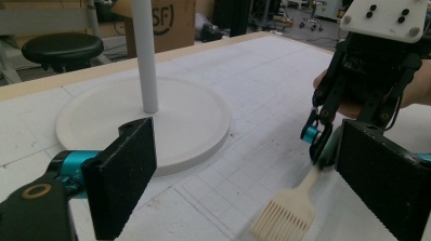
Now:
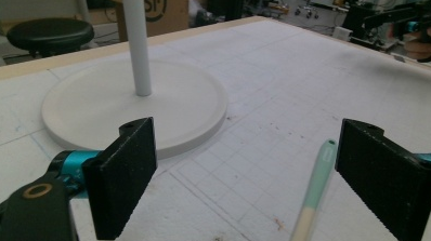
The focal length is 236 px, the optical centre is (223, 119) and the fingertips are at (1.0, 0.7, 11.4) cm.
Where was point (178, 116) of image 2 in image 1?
[183, 132]
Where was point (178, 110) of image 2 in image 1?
[183, 127]
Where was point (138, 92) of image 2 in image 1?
[145, 109]
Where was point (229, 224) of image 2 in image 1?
[230, 239]
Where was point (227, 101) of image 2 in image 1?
[231, 117]
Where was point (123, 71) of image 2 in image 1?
[132, 88]
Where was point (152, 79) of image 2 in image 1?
[158, 96]
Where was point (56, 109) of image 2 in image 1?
[69, 126]
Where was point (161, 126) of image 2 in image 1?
[168, 143]
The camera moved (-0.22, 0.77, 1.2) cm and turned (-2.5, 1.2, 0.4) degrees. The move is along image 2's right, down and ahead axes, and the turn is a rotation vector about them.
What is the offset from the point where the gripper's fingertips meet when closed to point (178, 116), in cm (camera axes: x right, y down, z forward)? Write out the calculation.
Same point in image 1: (183, 132)
Lens distortion: small
Without the rotation = (183, 132) rotated by (2.5, -1.2, -0.4) degrees = (178, 122)
Shift in y = 122 − 116 = 6 px, too small to triangulate
Estimated depth ≈ 25.9 cm
Right of the camera = (x − centre x) × depth ÷ focal length = (178 − 223) × 25.9 ÷ 236 = -4.9 cm
Down from the camera = (y − centre y) × depth ÷ focal length = (116 − 119) × 25.9 ÷ 236 = -0.3 cm
From the fingertips = (right, down, depth) − fingertips = (-4.9, -0.3, 25.9) − (1.0, 0.7, 11.4) = (-5.9, -1.0, 14.5) cm
If I closed now, would that point be between the fingertips? no
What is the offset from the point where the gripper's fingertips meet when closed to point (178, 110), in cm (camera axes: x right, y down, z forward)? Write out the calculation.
Same point in image 1: (183, 127)
Lens distortion: small
Without the rotation = (183, 127) rotated by (2.5, -1.2, -0.4) degrees = (178, 117)
Shift in y = 117 − 110 = 7 px, too small to triangulate
Estimated depth ≈ 26.8 cm
Right of the camera = (x − centre x) × depth ÷ focal length = (178 − 223) × 26.8 ÷ 236 = -5.1 cm
Down from the camera = (y − centre y) × depth ÷ focal length = (110 − 119) × 26.8 ÷ 236 = -1.0 cm
From the fingertips = (right, down, depth) − fingertips = (-5.1, -1.0, 26.8) − (1.0, 0.7, 11.4) = (-6.1, -1.7, 15.4) cm
If I closed now, would that point be between the fingertips? no
